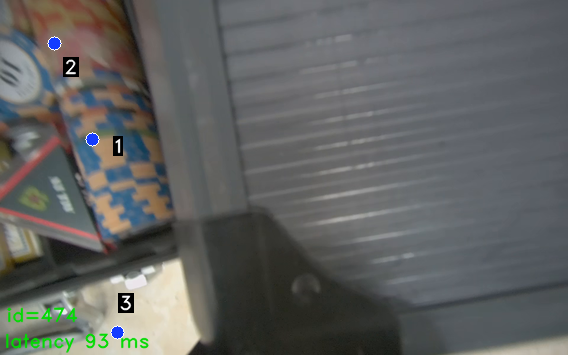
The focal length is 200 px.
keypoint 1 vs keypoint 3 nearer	Keypoint 1.
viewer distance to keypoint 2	3.5 inches.
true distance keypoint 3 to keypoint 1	5.3 inches.
